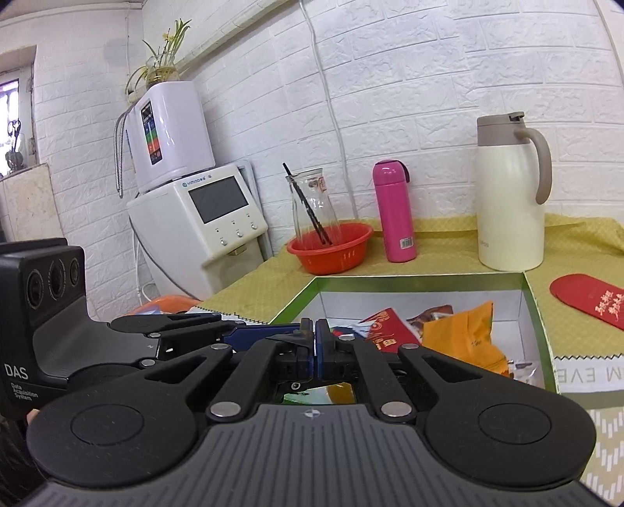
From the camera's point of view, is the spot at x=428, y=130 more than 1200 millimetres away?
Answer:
no
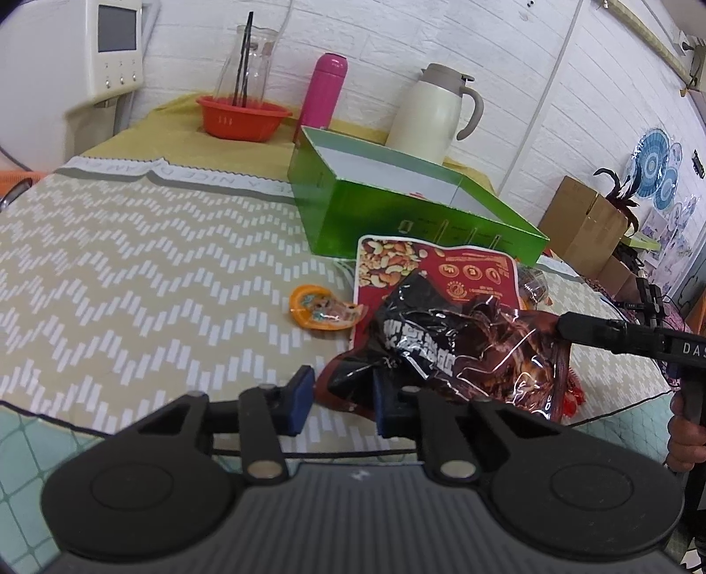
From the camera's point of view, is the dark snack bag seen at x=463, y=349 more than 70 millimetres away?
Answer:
yes
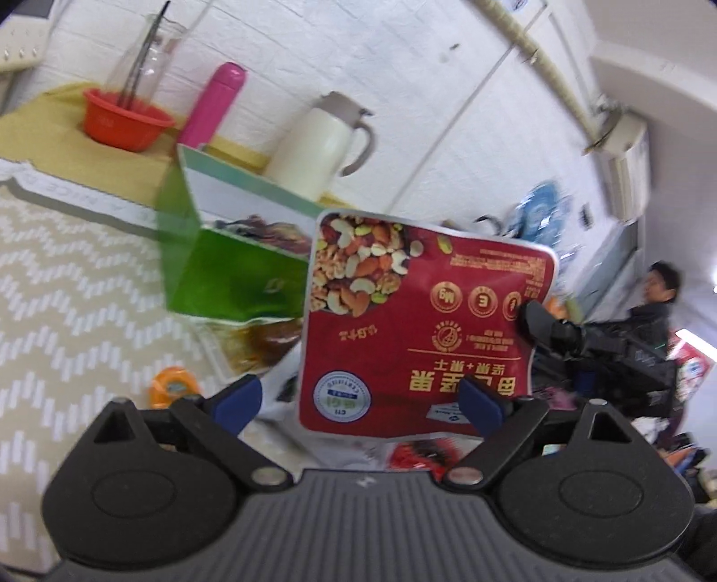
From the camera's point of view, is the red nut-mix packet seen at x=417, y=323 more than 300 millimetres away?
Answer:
no
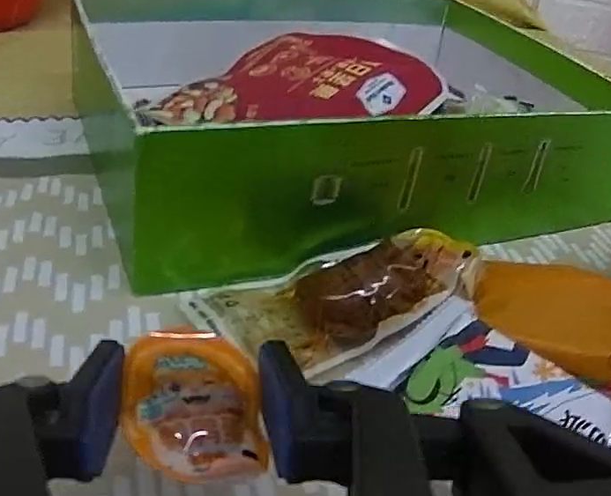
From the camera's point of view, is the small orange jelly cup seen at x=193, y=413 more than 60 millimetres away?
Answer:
yes
